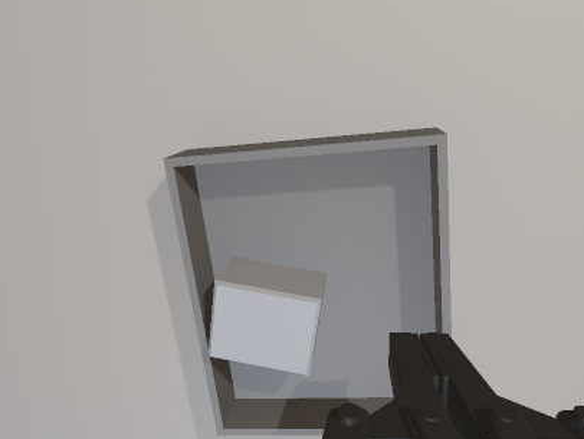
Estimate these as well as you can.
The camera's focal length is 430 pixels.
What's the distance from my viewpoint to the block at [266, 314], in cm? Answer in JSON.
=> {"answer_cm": 14.6}
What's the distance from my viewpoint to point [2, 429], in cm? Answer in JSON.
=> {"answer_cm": 21.8}
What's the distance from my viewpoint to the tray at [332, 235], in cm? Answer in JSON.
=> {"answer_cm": 15.7}
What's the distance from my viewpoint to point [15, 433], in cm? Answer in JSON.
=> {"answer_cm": 21.8}
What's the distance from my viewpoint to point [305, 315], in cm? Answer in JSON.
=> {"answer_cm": 14.4}
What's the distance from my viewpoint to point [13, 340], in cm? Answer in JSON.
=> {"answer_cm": 20.0}
